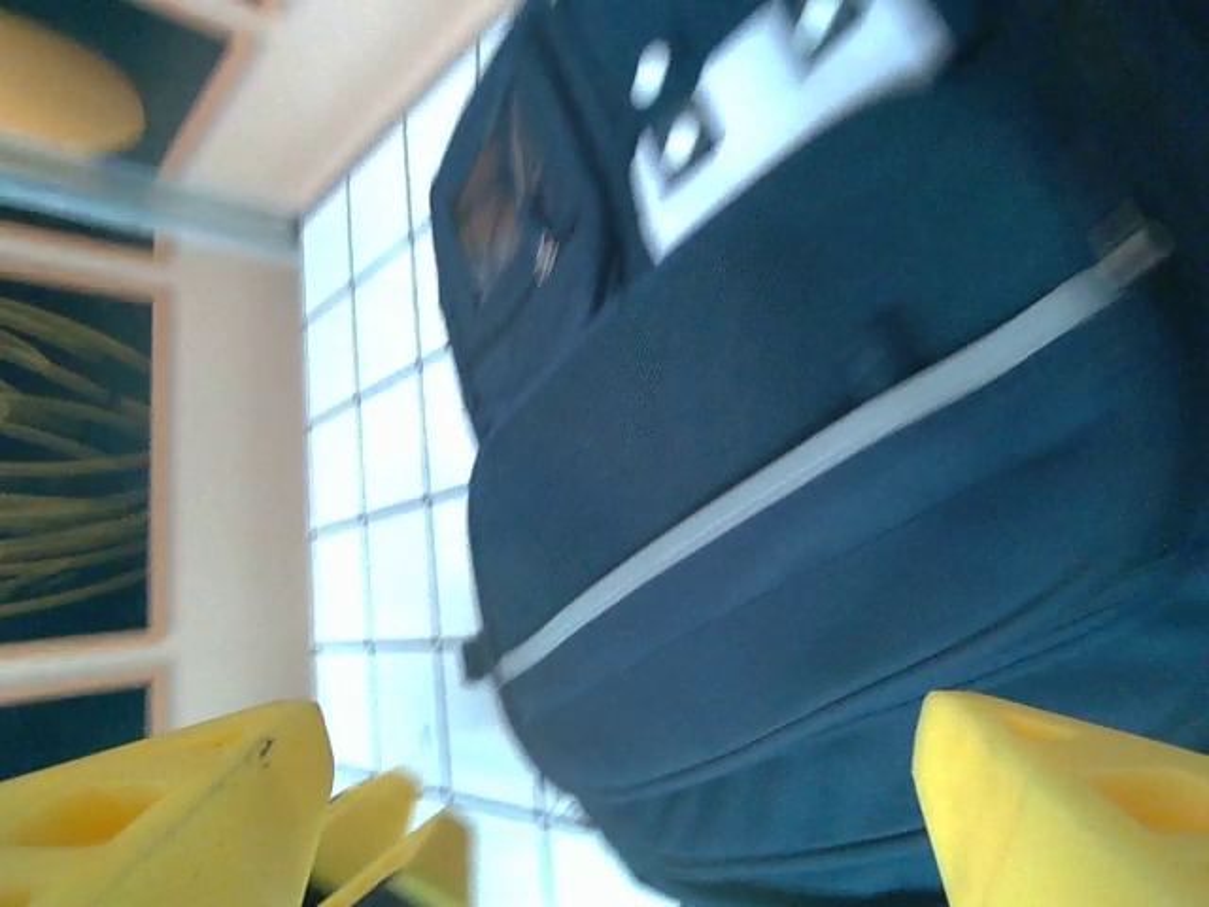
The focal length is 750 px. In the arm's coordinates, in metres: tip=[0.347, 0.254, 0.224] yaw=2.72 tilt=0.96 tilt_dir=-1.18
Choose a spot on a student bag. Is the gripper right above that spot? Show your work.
Student bag: pixel (794, 475)
Going straight down, the gripper lands at: (984, 650)
Offset right in the picture: about -0.044 m
Offset up in the picture: about 0.045 m
Picture right, in the arm's axes = (cos(yaw), sin(yaw)) = (cos(2.72), sin(2.72)) = (-0.912, 0.409)
Picture up, in the arm's axes = (-sin(yaw), cos(yaw)) = (-0.409, -0.912)
Move = offset right * picture right + offset up * picture up = -0.044 * (-0.912, 0.409) + 0.045 * (-0.409, -0.912) = (0.022, -0.059) m
Goal = tip + move = (0.347, 0.254) + (0.022, -0.059) = (0.369, 0.195) m
Length of the move = sqrt(0.022^2 + (-0.059)^2) = 0.063 m
Lined up (within 0.02 m)? 0.063 >= 0.02, so no
